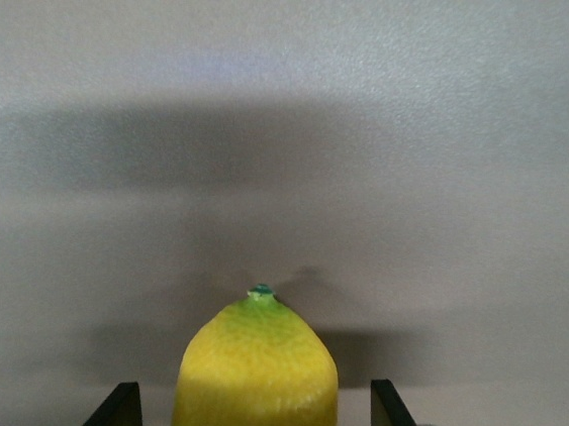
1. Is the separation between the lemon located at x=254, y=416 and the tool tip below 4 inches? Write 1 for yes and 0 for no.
1
